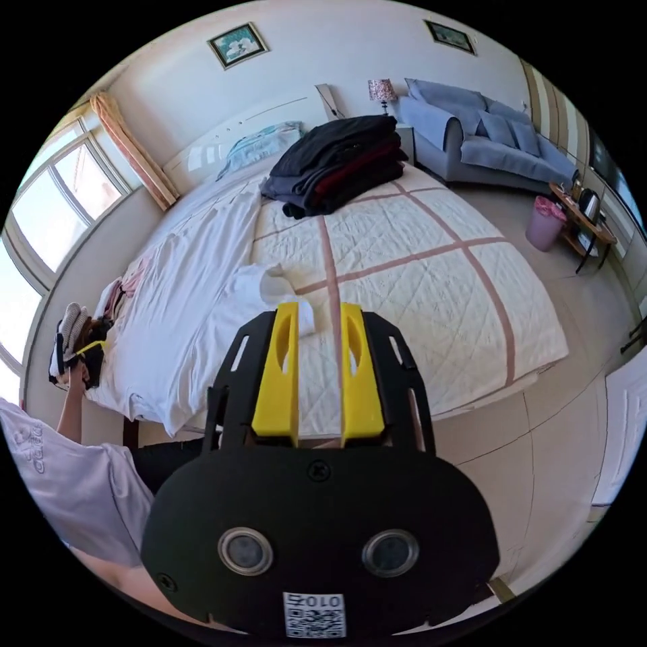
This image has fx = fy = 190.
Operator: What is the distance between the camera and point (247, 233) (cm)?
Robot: ~39.5 centimeters
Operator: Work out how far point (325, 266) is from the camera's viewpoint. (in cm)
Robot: ~25.8 centimeters
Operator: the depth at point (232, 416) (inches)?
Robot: ~2.4 inches
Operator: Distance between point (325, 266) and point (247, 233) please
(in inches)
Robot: ~10.6 inches
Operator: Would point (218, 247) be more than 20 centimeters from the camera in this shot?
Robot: yes
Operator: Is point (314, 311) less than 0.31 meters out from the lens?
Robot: yes
